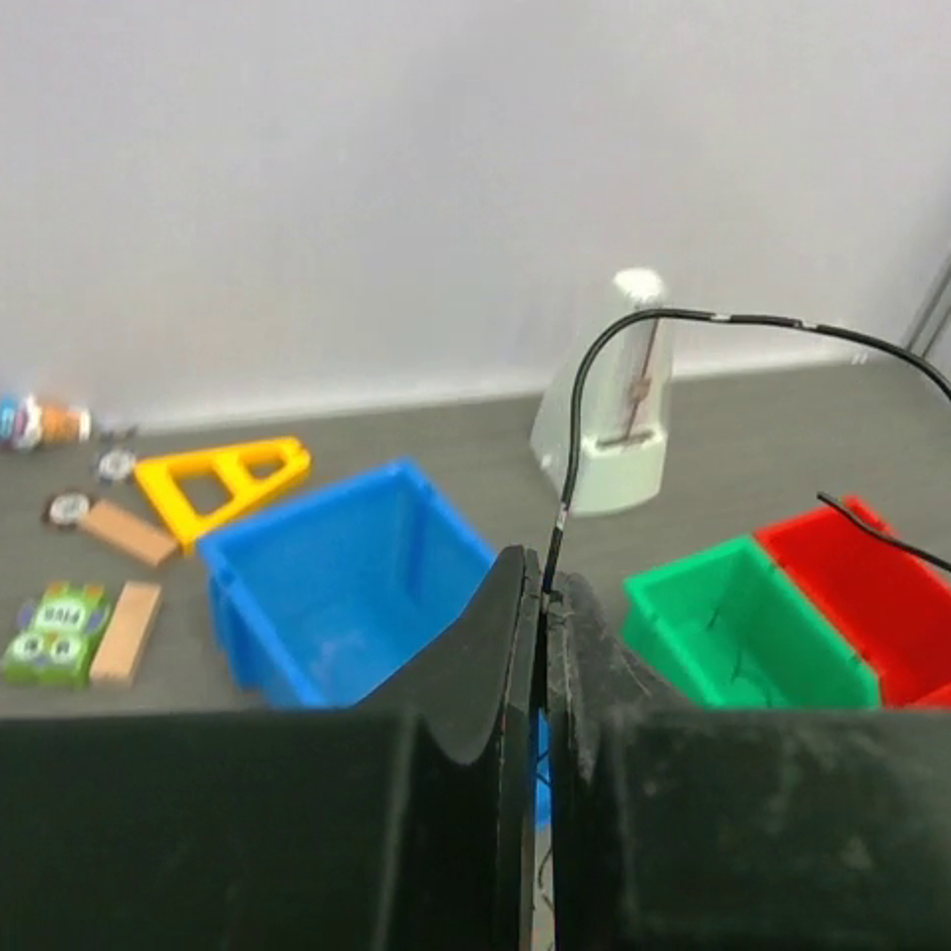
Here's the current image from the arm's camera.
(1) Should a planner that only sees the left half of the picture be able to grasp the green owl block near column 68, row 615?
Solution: yes
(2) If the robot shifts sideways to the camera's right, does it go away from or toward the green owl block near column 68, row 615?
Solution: away from
